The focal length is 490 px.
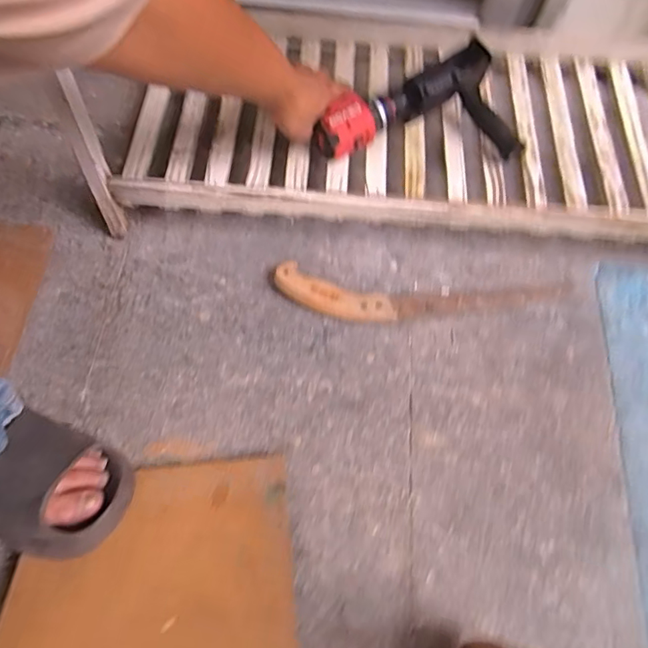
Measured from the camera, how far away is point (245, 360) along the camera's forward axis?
24.82 inches

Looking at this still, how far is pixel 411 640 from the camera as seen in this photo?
50.8 cm

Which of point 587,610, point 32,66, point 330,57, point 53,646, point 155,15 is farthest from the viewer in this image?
point 330,57

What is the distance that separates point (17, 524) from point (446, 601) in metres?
0.434

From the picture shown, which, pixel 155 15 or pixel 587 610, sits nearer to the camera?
pixel 155 15

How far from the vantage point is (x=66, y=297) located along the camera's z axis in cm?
66.1

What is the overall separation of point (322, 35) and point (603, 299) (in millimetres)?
603

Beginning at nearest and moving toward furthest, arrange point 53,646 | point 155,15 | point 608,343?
point 155,15 < point 53,646 < point 608,343

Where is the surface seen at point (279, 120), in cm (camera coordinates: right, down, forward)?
(-5.2, -24.1, 58.4)

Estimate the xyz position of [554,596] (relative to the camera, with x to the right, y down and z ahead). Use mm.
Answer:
(246, 290, 531)

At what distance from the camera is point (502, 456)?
0.594 m

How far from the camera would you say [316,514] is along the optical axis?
1.830 feet

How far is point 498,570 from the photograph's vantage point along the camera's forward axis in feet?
1.771

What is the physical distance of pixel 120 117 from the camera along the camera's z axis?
2.659 ft

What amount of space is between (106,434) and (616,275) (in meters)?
0.704

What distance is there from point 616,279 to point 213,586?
0.636m

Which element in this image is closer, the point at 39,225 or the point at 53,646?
the point at 53,646

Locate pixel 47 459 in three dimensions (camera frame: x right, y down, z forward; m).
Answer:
(-0.280, 0.137, 0.497)

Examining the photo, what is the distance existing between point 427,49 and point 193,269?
1.731ft

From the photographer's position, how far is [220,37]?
1.315ft

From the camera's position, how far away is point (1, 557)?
0.529 meters

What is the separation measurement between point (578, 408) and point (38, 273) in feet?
2.387

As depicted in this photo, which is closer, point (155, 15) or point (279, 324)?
point (155, 15)
